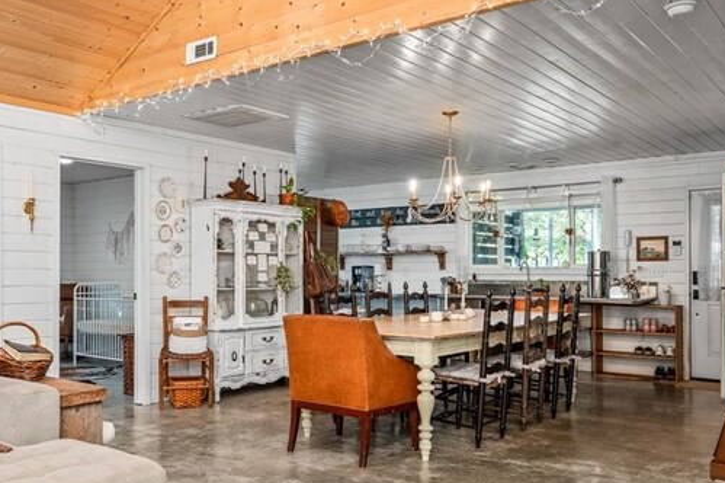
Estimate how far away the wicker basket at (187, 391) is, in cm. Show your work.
Opposite edges: (166, 390), (208, 390)
Real span: about 36.1 cm
Span in the image = 208 - 166 = 42 px
Focal length: about 720 px
Distance = focal length * real span / span in the image = 720 * 36.1 / 42 = 618.9 cm
